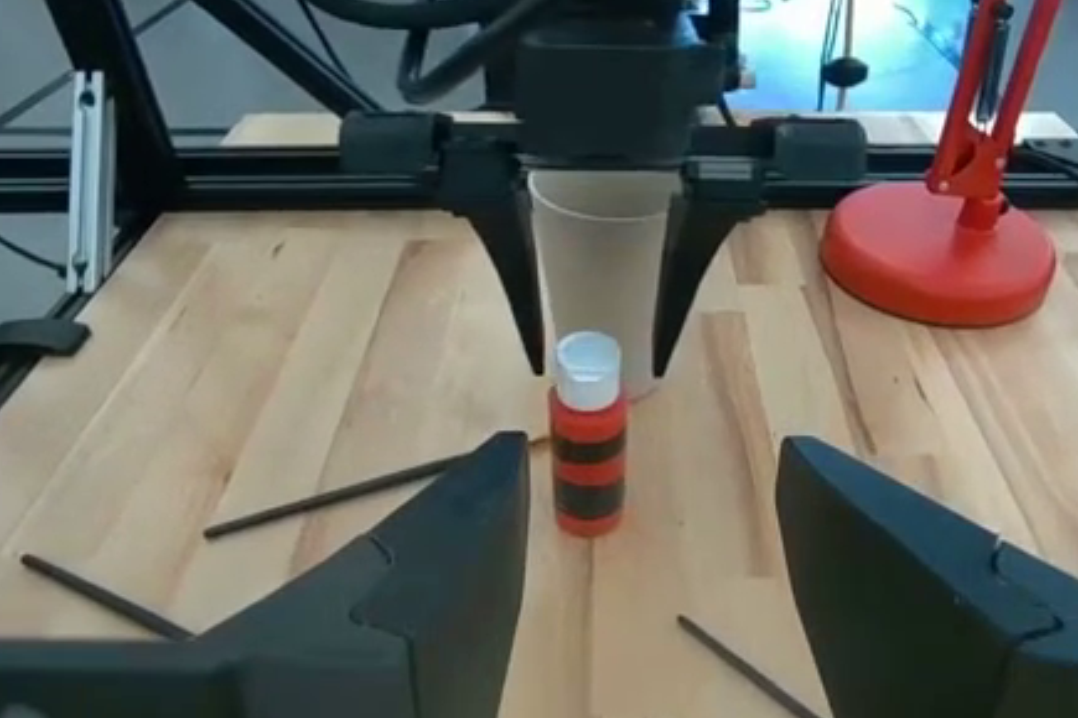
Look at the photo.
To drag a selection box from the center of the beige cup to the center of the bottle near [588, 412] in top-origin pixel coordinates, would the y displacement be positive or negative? positive
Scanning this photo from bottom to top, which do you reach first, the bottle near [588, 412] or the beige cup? the bottle
